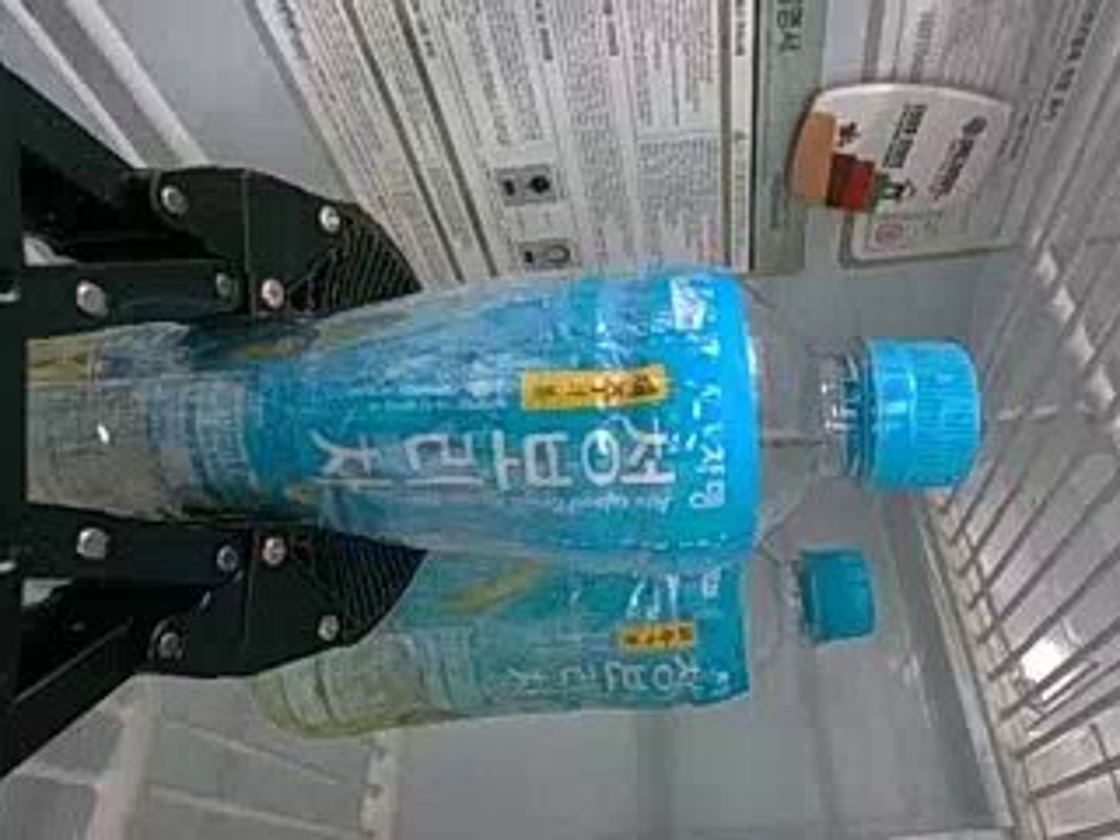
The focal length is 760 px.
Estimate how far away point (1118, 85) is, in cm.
21.2
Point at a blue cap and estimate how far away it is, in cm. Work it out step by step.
Location: (834, 568)
Endpoints: (833, 552), (841, 639)
Span in the image = √((841 − 833)² + (639 − 552)²) = 87 px
Real span ≈ 2.8 cm
Depth = focal length × real span ÷ span in the image = 760 × 2.8 ÷ 87 = 24.5 cm
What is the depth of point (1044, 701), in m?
0.303
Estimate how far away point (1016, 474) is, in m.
0.304
